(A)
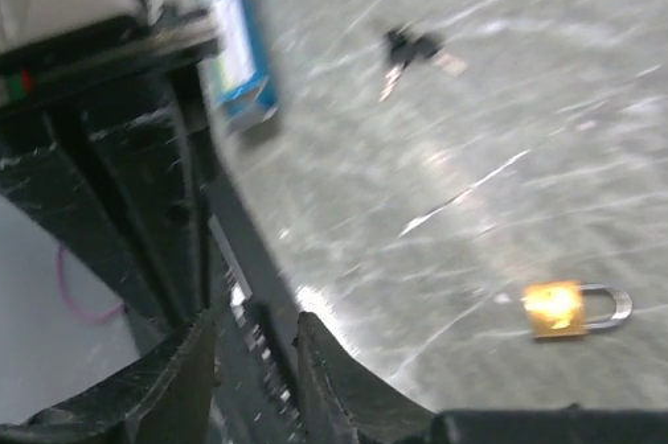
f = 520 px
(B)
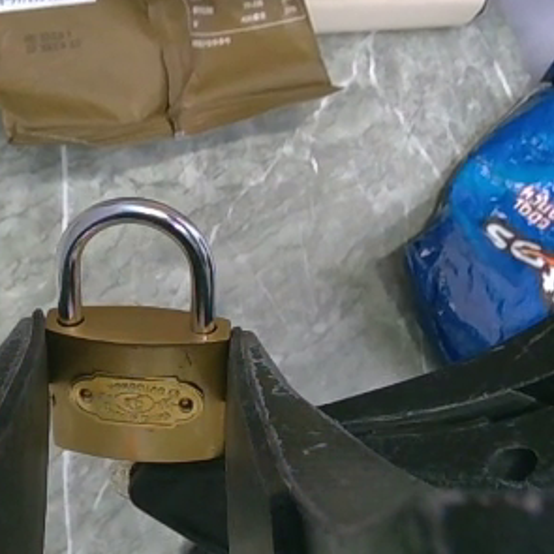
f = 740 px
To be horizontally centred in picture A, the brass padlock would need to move left.
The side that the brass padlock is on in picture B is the left.
